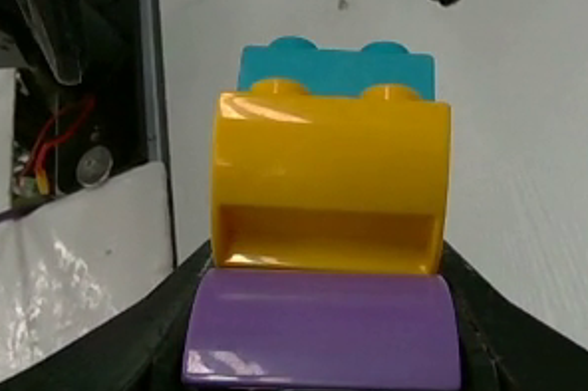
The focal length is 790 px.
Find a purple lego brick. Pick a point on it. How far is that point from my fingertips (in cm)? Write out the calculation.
Where the fingertips would meet: pixel (325, 253), depth: about 14.9 cm
Purple lego brick: pixel (267, 326), depth: about 9.5 cm
Forward = object depth - fingertip depth = 9.5 - 14.9 = -5.4 cm
Right of the fingertips: about -0.7 cm
Down from the fingertips: about 0.1 cm
Distance = sqrt(forward^2 + right^2 + down^2) = sqrt((-5.4)^2 + (-0.7)^2 + 0.1^2) = 5.4 cm
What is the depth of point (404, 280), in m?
0.103
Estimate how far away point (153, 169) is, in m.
0.509
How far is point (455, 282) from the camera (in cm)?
11.5
